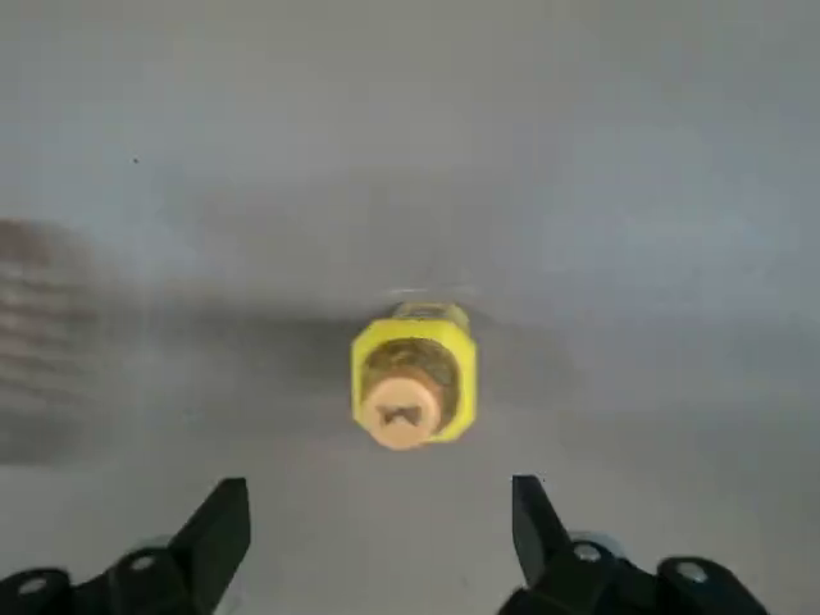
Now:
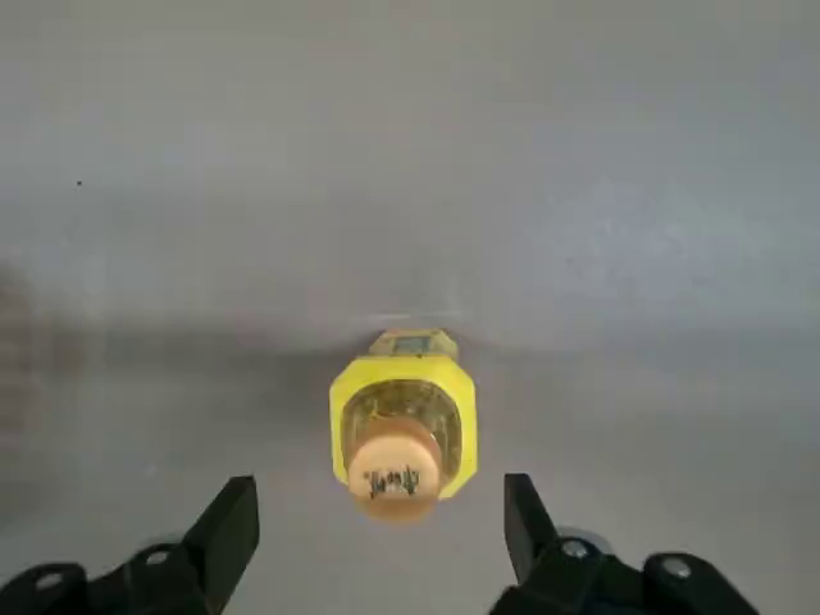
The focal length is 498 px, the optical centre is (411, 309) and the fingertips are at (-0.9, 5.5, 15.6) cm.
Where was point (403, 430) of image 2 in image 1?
[412, 377]
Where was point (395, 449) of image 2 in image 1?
[404, 390]
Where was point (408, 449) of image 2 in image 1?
[414, 391]
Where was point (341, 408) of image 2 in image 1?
[361, 359]
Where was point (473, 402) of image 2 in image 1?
[474, 362]
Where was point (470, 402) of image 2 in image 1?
[472, 361]
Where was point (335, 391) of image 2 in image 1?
[356, 346]
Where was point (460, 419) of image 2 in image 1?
[462, 374]
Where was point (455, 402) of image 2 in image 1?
[457, 360]
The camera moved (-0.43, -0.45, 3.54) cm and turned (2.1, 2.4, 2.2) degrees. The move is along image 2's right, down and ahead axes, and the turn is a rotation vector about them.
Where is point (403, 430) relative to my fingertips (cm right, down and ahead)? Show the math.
Match in image 1: (412, 377)
Lens distortion: small
With the camera's turn undone = (412, 377) rotated by (-2.1, -2.4, -2.2) degrees = (394, 396)
Parallax in y = 396 - 430 = -34 px
Pixels from centre = 396 - 309 = 87 px
Depth = (focal length * move down - pixels from centre * move ahead) / parallax = (498 * (-0.45) - 87 * 3.54) / (-34) = (-224.1 - 307.98) / (-34) = -532.08 / (-34) = 15.6 cm
Right of the camera = (x - centre x) * depth / focal length = (403 - 411) * 15.6 / 498 = -0.3 cm
Down from the camera = (y - centre y) * depth / focal length = (430 - 309) * 15.6 / 498 = 3.8 cm
Offset = (right, down, depth) - fingertips = (-0.3, 3.8, 15.6) - (-0.9, 5.5, 15.6) = (0.6, -1.7, 0.0) cm
Between the fingers? maybe
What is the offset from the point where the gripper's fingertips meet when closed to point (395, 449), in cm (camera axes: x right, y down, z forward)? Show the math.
Match in image 1: (404, 390)
Lens distortion: small
With the camera's turn undone = (404, 390) rotated by (-2.1, -2.4, -2.2) degrees = (386, 410)
Parallax in y = 410 - 449 = -39 px
Pixels from centre = 410 - 309 = 101 px
Depth = (focal length * move down - pixels from centre * move ahead) / parallax = (498 * (-0.45) - 101 * 3.54) / (-39) = (-224.1 - 357.54) / (-39) = -581.64 / (-39) = 14.9 cm
Right of the camera = (x - centre x) * depth / focal length = (395 - 411) * 14.9 / 498 = -0.5 cm
Down from the camera = (y - centre y) * depth / focal length = (449 - 309) * 14.9 / 498 = 4.2 cm
Offset = (right, down, depth) - fingertips = (-0.5, 4.2, 14.9) - (-0.9, 5.5, 15.6) = (0.4, -1.3, -0.7) cm
Between the fingers? maybe
